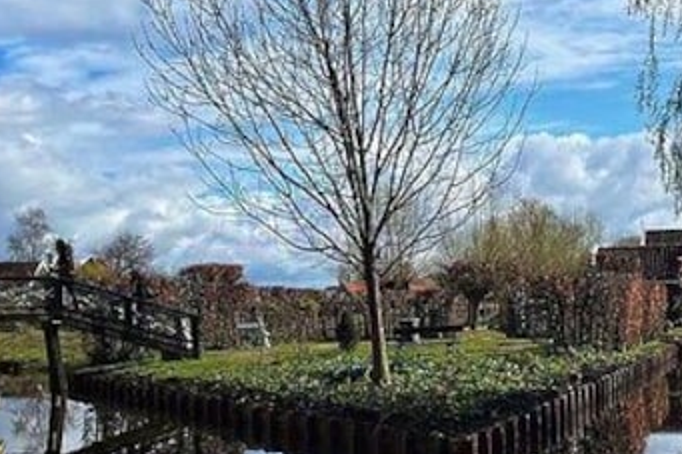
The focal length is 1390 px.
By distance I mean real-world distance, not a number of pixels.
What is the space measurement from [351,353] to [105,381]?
16.3ft

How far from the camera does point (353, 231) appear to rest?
18.1m

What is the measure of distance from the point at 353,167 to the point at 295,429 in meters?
3.40

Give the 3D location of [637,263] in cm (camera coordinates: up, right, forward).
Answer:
(-122, 1005, 4678)

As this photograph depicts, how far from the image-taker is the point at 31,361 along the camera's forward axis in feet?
107

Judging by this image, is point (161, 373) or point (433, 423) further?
point (161, 373)

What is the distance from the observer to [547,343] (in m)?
26.6

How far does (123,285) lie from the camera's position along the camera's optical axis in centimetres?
3635

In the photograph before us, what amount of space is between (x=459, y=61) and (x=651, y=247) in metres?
39.2

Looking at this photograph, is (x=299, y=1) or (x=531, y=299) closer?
(x=299, y=1)

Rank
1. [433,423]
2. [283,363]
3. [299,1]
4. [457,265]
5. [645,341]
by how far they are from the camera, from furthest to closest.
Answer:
1. [457,265]
2. [645,341]
3. [283,363]
4. [299,1]
5. [433,423]

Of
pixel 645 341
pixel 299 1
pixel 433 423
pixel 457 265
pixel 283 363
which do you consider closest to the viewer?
pixel 433 423

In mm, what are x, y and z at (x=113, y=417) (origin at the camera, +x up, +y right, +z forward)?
(-3135, -3736, 23201)

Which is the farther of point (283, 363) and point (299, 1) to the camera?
point (283, 363)

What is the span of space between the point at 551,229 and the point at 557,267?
535cm

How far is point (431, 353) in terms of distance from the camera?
78.4ft

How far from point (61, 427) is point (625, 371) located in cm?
917

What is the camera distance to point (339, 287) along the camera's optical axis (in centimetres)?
3575

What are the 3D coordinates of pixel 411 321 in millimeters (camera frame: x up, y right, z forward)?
(-2368, 1767, 34971)

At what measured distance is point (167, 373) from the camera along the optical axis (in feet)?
78.7

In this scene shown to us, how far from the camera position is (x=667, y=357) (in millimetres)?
28315

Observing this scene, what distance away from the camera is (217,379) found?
70.0 feet

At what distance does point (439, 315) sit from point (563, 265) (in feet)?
19.8
